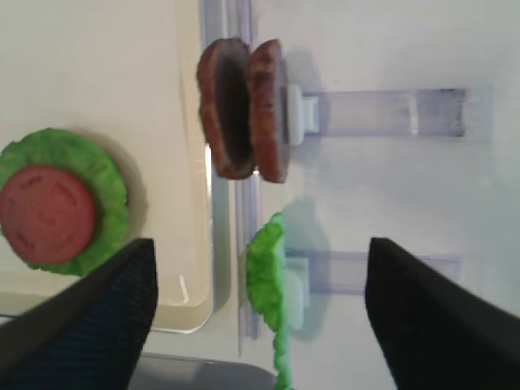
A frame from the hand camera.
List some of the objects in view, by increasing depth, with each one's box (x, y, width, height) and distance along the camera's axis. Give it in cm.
1. brown meat patty: [246, 40, 44, 143]; 20.8 cm
2. brown meat patty: [197, 38, 58, 142]; 22.5 cm
3. clear plastic holder: [203, 0, 289, 351]; 28.3 cm
4. green lettuce leaf: [246, 213, 46, 177]; 30.6 cm
5. red tomato slice: [0, 166, 96, 98]; 31.1 cm
6. green lettuce leaf: [0, 128, 128, 148]; 31.1 cm
7. cream plastic tray: [0, 0, 214, 332]; 31.6 cm

